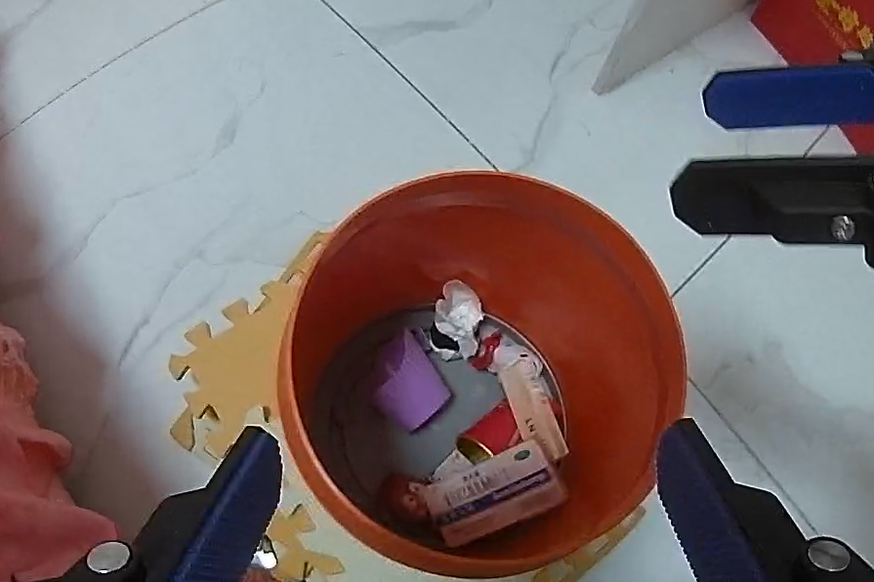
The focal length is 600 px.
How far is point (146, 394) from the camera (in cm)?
60.0
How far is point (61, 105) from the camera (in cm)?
71.6
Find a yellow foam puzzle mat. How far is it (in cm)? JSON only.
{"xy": [217, 370], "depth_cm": 56.5}
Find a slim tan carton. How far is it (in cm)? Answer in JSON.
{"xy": [534, 414], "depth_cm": 50.3}
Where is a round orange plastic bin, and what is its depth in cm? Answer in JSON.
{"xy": [651, 320], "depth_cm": 34.9}
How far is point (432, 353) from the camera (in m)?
0.563
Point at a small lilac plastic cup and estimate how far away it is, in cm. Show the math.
Pixel: (407, 380)
Endpoints: (380, 350), (433, 418)
Size in the image = sqrt((433 - 380)^2 + (418 - 350)^2) = 86 px
Actual size: about 8.0 cm
Depth = focal length * actual size / size in the image = 600 * 8.0 / 86 = 55.8 cm
